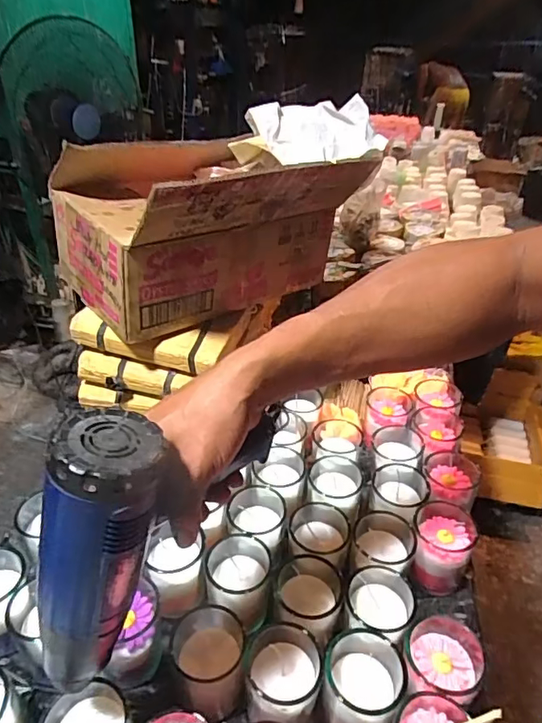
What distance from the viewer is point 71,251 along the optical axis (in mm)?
655

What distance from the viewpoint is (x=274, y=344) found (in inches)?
14.19

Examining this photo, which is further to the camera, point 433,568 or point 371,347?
point 433,568

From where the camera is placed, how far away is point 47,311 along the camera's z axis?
218.5 centimetres

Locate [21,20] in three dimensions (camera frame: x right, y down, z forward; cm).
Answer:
(-85.9, -117.2, 171.2)

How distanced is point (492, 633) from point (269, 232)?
119.5 cm

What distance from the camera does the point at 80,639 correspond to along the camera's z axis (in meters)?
0.340

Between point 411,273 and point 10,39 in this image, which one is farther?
point 10,39

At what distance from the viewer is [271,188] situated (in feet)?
1.912

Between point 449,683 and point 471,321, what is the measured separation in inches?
13.07

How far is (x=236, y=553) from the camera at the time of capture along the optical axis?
1.931 feet

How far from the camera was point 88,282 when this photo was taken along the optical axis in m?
0.642

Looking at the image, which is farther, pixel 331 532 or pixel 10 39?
pixel 10 39

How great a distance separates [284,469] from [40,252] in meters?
1.936

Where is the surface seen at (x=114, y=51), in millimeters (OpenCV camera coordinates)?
(-477, -943, 1518)

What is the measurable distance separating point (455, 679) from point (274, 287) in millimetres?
518

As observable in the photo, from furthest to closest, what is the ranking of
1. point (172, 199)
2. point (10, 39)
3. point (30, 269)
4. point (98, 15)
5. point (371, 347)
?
1. point (30, 269)
2. point (98, 15)
3. point (10, 39)
4. point (172, 199)
5. point (371, 347)

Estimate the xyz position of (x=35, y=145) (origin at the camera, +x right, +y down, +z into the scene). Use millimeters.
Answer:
(-838, -769, 1773)

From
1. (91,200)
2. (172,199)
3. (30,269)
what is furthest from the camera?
(30,269)

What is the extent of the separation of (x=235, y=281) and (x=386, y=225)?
60.5 cm

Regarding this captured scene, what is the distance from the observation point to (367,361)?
38.5 centimetres

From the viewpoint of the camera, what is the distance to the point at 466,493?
0.627m

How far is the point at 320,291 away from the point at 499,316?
0.586 metres
